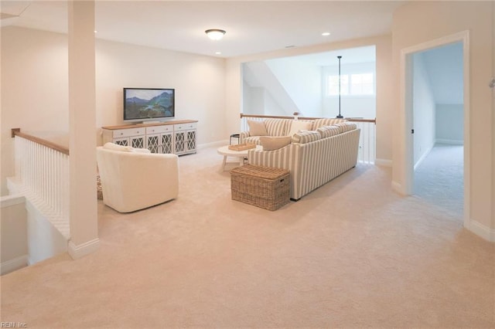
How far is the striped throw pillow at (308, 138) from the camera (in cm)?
430.9
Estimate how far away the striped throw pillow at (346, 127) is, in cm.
575.4
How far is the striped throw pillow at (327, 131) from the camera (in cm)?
504.1
